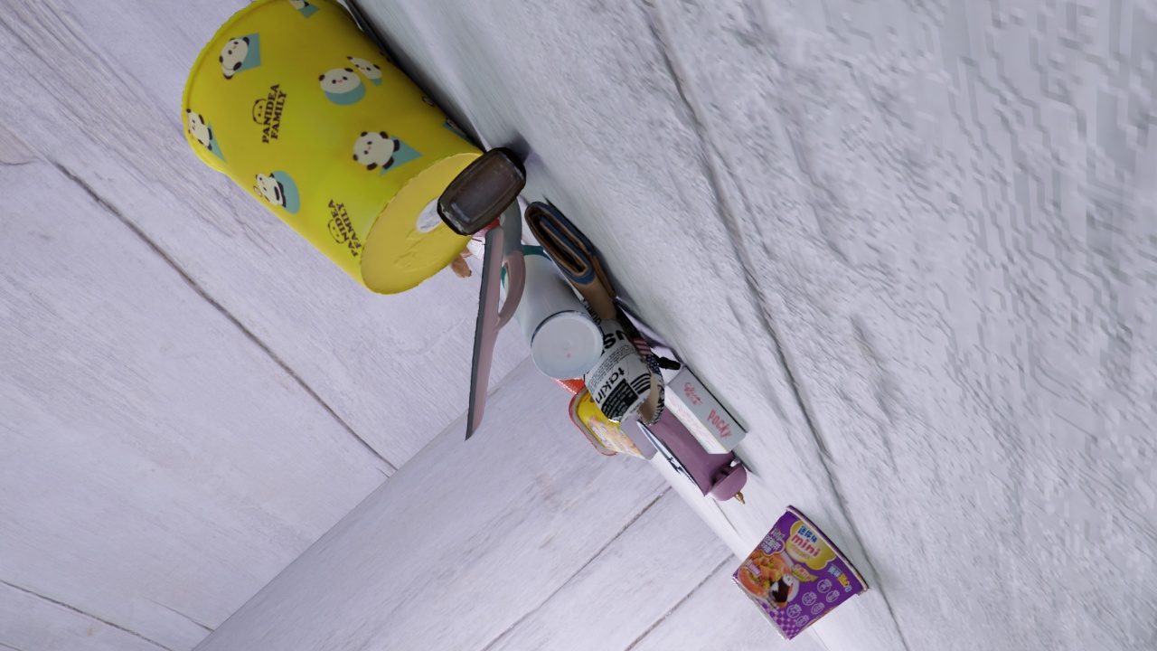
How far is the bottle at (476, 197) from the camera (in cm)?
71.8
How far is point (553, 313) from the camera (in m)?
0.80
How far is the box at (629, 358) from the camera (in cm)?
81.7
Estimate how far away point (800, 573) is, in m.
0.80
